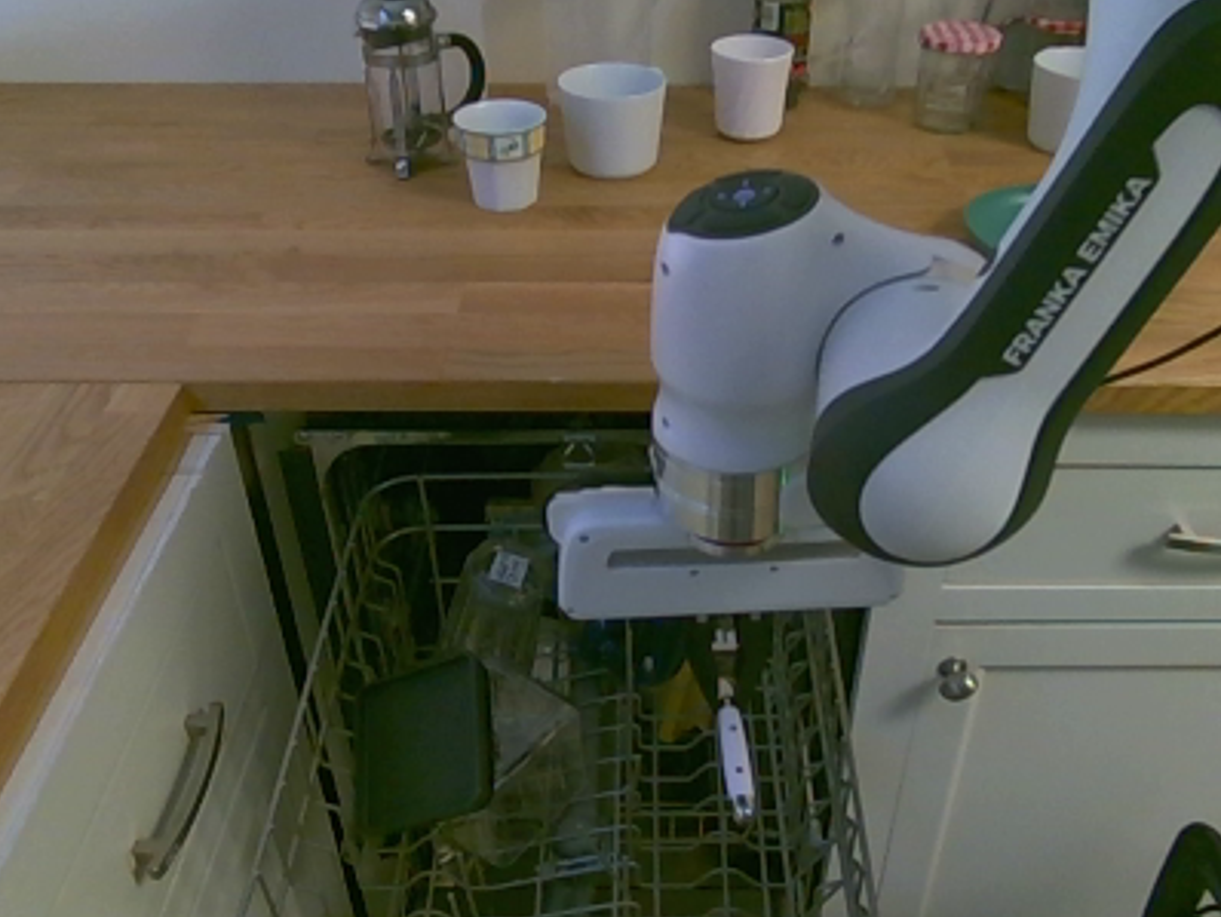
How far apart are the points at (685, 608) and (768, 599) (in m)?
0.048
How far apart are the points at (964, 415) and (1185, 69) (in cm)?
14.4
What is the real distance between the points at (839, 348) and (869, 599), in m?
0.193
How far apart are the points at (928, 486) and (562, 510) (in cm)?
23.8
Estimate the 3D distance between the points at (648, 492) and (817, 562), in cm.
10.4
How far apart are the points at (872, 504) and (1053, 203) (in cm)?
13.7
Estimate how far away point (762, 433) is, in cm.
60.0
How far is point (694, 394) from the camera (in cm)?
58.8
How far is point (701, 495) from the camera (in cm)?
62.4
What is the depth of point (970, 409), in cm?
48.3
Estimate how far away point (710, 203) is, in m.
0.566
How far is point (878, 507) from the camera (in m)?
0.507
